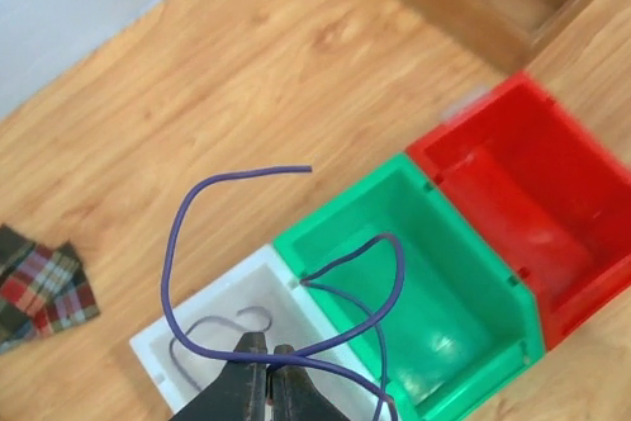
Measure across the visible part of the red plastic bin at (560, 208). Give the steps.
Physical span ~ 18.0 cm
Opposite edges: (480, 101), (617, 294)
Span in pixels = sqrt((617 - 480)**2 + (294 - 101)**2) = 237 px
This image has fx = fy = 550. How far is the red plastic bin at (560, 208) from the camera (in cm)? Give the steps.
Distance = focal length * physical span / span in pixels = 550 * 18.0 / 237 = 41.8 cm
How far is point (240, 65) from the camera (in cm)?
52.7
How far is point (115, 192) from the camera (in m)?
0.496
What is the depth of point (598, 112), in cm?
49.2
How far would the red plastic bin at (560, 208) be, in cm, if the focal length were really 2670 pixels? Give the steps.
Distance = focal length * physical span / span in pixels = 2670 * 18.0 / 237 = 202.8 cm
